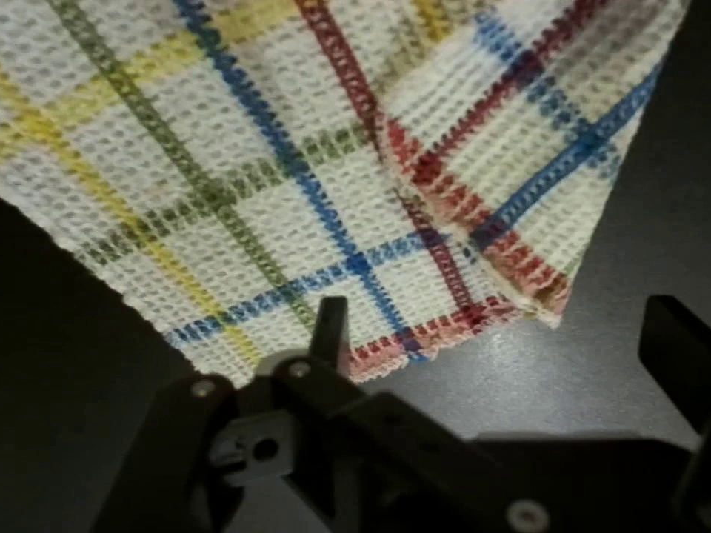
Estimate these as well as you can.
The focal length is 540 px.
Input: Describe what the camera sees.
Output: A white woven cloth with yellow, green, blue and red stripes lies on a dark surface, with part of it folded over on the right. Black gripper parts with visible screws reach in along the bottom and right edge of the photo.
Input: Can you tell how far the point at 564,135 is from the camera, in centimetres?
Output: 15.9 cm
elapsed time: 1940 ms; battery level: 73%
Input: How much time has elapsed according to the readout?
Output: The elapsed time is 1940 ms.
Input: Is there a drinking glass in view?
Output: No, there is no drinking glass in view.
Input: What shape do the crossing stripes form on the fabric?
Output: The crossing stripes form a grid of four-sided blocks.
Input: Tell which is farther away: the point at 623,341 or the plaid tea towel at 253,186.
Output: The point at 623,341
